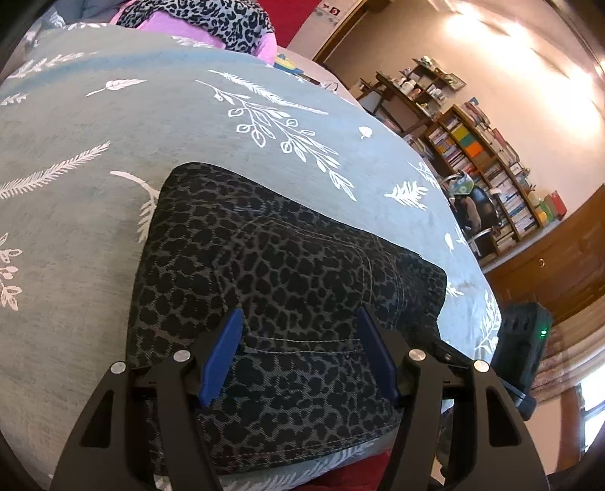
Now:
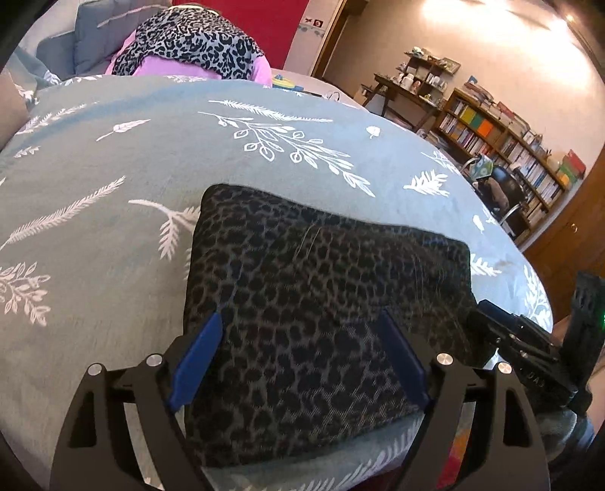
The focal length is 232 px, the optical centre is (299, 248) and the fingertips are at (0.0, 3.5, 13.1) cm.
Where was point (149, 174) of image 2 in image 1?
[135, 143]
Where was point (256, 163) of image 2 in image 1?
[246, 147]
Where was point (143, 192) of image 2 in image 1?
[127, 162]
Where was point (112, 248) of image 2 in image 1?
[88, 225]
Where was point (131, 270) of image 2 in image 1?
[107, 252]
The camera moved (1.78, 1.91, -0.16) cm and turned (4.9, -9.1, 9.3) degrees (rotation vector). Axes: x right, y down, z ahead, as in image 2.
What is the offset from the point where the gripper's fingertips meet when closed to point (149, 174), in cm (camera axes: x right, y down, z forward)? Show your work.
Same point in image 1: (135, 143)
Lens distortion: too large to triangulate
Depth ≈ 23.2 cm
Right of the camera ≈ -18.5 cm
Down from the camera ≈ -9.1 cm
From the fingertips = (right, down, depth) - fingertips = (-18.5, -9.1, 23.2) - (0.0, 3.5, 13.1) = (-18.5, -12.6, 10.1) cm
Between the fingers? no
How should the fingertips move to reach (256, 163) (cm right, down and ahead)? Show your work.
Same point in image 1: (246, 147)
Lens distortion: too large to triangulate
Depth ≈ 32.1 cm
Right of the camera ≈ -6.3 cm
Down from the camera ≈ -12.5 cm
From the fingertips = (right, down, depth) - fingertips = (-6.3, -12.5, 32.1) - (0.0, 3.5, 13.1) = (-6.3, -16.0, 19.0) cm
Between the fingers? no
